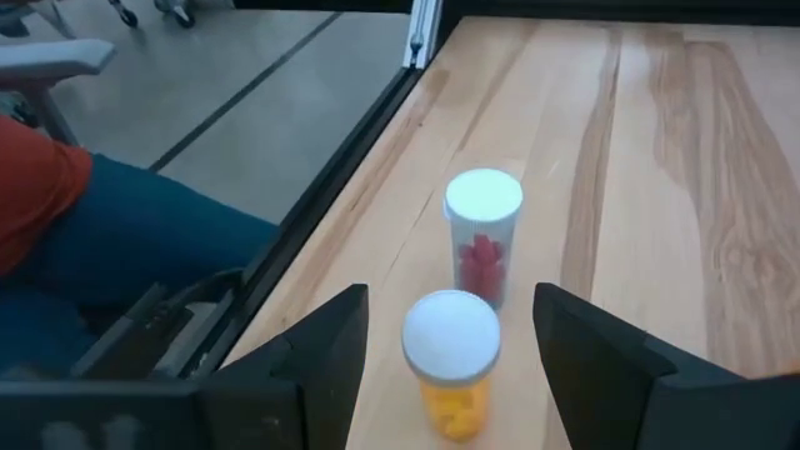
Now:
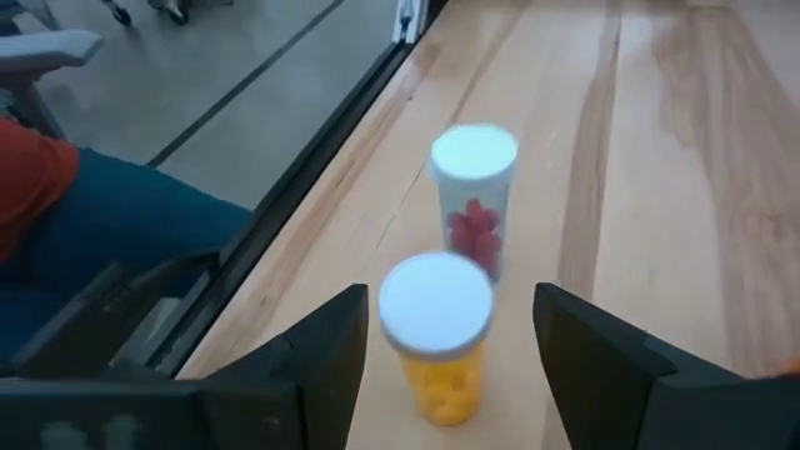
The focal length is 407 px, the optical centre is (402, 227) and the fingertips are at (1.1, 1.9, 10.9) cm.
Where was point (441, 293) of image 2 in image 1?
[457, 328]
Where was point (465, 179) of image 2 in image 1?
[476, 220]
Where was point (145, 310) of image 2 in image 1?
[179, 328]
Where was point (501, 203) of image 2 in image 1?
[507, 240]
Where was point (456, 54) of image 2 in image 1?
[464, 82]
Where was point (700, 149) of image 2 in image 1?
[690, 185]
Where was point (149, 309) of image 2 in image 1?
[182, 327]
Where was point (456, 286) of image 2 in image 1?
[468, 322]
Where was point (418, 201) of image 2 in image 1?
[428, 226]
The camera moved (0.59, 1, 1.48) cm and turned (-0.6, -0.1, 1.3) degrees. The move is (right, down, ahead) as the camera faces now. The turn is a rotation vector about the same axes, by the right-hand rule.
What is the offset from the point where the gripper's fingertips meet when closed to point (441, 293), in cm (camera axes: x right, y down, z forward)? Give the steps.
Match in image 1: (457, 328)
Lens distortion: small
With the camera's turn undone = (457, 328) rotated by (0.6, 0.1, -1.3) degrees = (460, 322)
Parallax in y = 322 - 293 = 29 px
Pixels from centre = 322 - 227 = 95 px
Depth = (focal length * move down - pixels from centre * move ahead) / parallax = (407 * 1 - 95 * 1.48) / 29 = (407 - 140.6) / 29 = 266.4 / 29 = 9.2 cm
Right of the camera = (x - centre x) * depth / focal length = (441 - 402) * 9.2 / 407 = 0.9 cm
Down from the camera = (y - centre y) * depth / focal length = (293 - 227) * 9.2 / 407 = 1.5 cm
From the fingertips = (right, down, depth) - fingertips = (0.9, 1.5, 9.2) - (1.1, 1.9, 10.9) = (-0.2, -0.4, -1.7) cm
If I closed now, would that point be between the fingertips? yes
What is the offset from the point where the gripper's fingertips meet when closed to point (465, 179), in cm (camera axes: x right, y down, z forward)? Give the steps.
Match in image 1: (476, 220)
Lens distortion: small
With the camera's turn undone = (476, 220) rotated by (0.6, 0.1, -1.3) degrees = (477, 214)
Parallax in y = 214 - 179 = 35 px
Pixels from centre = 214 - 227 = -13 px
Depth = (focal length * move down - pixels from centre * move ahead) / parallax = (407 * 1 - (-13) * 1.48) / 35 = (407 - (-19.24)) / 35 = 426.24 / 35 = 12.2 cm
Right of the camera = (x - centre x) * depth / focal length = (465 - 402) * 12.2 / 407 = 1.9 cm
Down from the camera = (y - centre y) * depth / focal length = (179 - 227) * 12.2 / 407 = -1.4 cm
From the fingertips = (right, down, depth) - fingertips = (1.9, -1.4, 12.2) - (1.1, 1.9, 10.9) = (0.8, -3.3, 1.3) cm
If I closed now, would that point be between the fingertips? no
